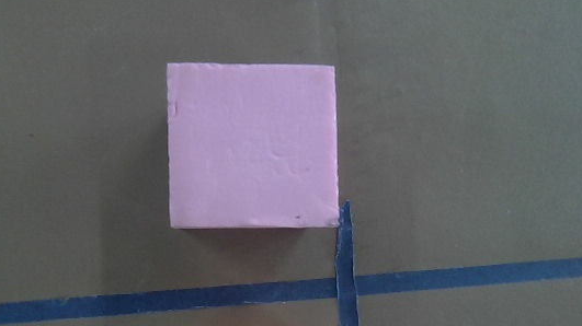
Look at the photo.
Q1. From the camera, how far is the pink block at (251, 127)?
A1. 18.6 cm

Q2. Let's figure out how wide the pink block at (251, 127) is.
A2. 6.1 cm

